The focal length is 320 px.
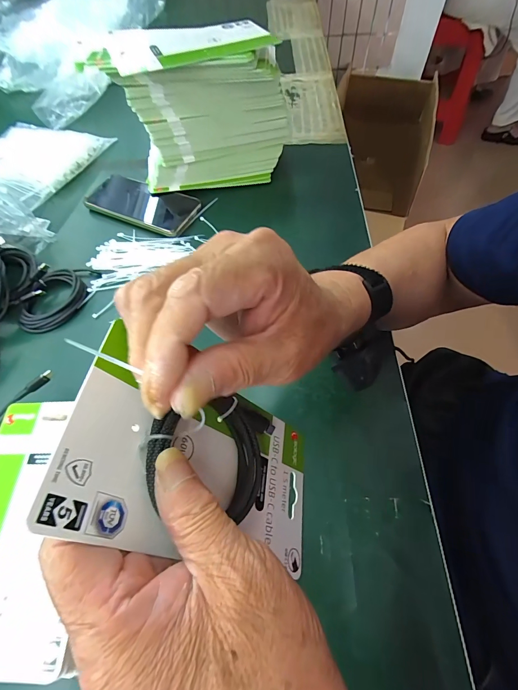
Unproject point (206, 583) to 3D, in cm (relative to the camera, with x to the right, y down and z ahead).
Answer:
(-2.0, 9.1, 12.3)

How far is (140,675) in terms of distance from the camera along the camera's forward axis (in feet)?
0.337

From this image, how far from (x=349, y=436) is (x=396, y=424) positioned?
0.148 ft

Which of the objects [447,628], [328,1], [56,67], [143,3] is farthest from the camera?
[328,1]

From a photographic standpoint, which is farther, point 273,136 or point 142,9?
point 142,9

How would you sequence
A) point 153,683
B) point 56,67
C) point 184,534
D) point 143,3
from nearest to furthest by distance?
point 153,683, point 184,534, point 56,67, point 143,3

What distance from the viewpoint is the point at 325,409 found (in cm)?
31.3

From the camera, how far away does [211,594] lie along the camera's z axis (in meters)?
0.121

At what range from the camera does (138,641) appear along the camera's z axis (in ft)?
0.350

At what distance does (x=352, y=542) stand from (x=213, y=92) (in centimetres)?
48.0

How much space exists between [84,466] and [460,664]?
0.901 feet

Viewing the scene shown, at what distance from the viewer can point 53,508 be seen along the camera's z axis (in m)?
0.119

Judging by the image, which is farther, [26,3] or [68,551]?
[26,3]

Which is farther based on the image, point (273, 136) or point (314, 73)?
point (314, 73)

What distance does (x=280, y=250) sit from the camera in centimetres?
14.7

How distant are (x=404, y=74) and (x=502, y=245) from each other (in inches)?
57.17

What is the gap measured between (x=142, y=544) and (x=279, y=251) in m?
0.146

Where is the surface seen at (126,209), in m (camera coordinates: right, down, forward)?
(-0.194, -0.199, 0.475)

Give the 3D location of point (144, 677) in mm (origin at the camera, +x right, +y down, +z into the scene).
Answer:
(-36, 106, 103)

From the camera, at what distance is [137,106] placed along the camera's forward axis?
1.234ft

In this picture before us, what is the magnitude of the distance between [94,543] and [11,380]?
30.7 centimetres

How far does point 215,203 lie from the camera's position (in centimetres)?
46.0

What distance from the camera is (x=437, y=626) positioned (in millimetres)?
228
